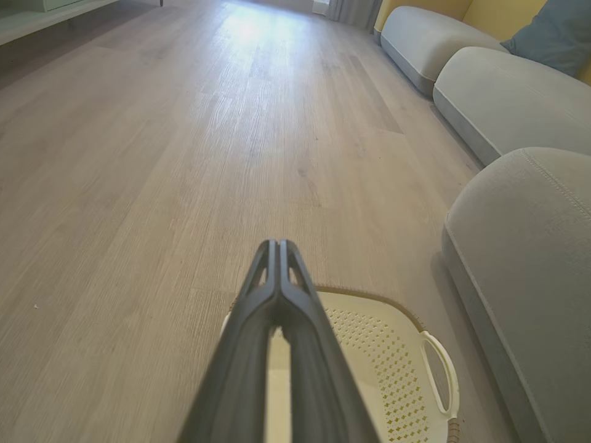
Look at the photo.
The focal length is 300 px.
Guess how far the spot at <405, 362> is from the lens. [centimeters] 47 cm
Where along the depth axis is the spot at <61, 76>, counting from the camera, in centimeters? 108 cm
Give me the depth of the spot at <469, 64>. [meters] 1.38 m
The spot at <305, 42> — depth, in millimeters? 2159 mm
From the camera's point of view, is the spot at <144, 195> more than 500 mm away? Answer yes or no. yes
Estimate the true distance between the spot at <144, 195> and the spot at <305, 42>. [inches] 76 in
